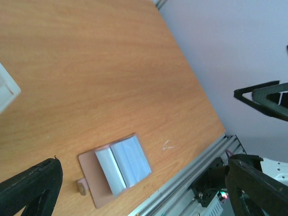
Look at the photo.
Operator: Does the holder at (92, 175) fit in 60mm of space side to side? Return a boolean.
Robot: false
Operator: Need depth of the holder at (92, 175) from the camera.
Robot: around 0.338m
